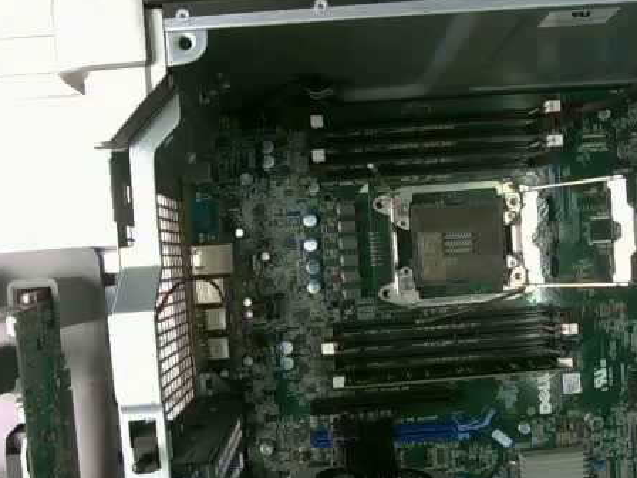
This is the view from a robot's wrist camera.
- Looking at this photo, what's the depth of the spot at (479,292)? Tell me briefly.
- It's 13.7 inches away.
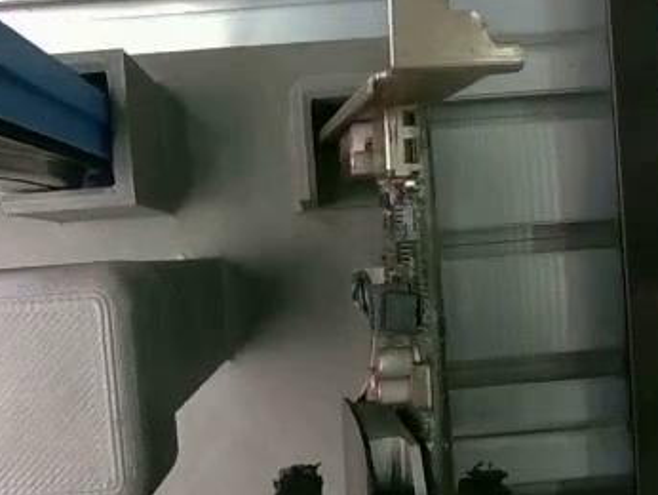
- Looking at this photo, what's the depth of the spot at (290,252)? Tell me briefly.
- It's 8.7 inches away.
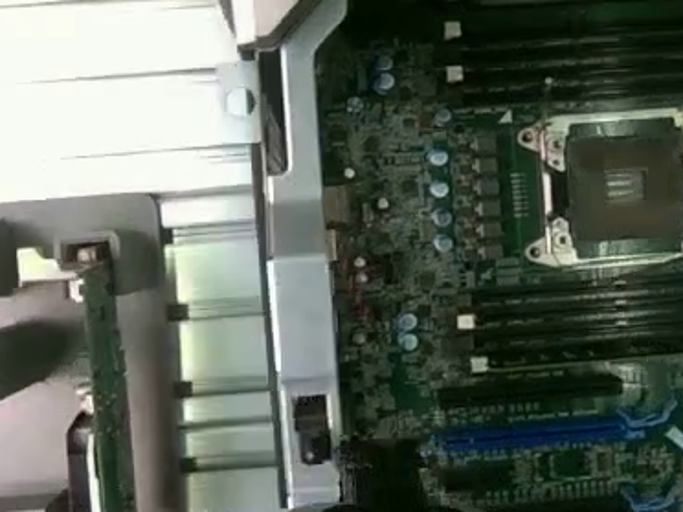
- Looking at this photo, what's the depth of the spot at (74,318)? Tell me briefly.
- It's 14.3 inches away.
